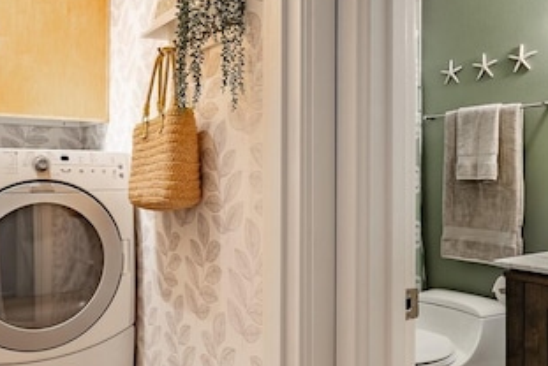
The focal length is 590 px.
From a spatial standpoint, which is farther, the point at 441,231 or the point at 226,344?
the point at 441,231

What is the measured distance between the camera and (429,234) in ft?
9.28

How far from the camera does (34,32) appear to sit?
2.27 metres

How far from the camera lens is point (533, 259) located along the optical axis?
1838 mm

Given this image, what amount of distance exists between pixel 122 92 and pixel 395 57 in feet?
4.60

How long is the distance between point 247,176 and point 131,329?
99cm

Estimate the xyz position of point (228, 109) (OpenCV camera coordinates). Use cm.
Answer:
(-11, -18, 145)

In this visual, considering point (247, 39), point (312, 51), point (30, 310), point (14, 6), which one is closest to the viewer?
point (312, 51)

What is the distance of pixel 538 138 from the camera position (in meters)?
2.38

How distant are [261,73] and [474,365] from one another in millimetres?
1558

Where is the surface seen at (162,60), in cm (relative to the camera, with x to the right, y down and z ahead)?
(-31, -35, 173)

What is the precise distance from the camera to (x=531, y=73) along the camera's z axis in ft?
7.89

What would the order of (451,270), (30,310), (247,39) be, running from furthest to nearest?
(451,270), (30,310), (247,39)

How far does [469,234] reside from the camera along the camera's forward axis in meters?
2.52

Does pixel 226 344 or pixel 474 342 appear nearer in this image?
pixel 226 344

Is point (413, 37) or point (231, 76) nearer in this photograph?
point (413, 37)

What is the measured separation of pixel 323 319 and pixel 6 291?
3.88 feet

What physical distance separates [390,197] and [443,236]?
166cm

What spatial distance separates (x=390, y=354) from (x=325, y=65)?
56 cm

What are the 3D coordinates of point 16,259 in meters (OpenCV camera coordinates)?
(-0.79, 0.24, 1.88)

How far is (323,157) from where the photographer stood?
1.12 m

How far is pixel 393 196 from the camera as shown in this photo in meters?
1.10

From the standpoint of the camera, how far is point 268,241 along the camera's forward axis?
3.89 ft
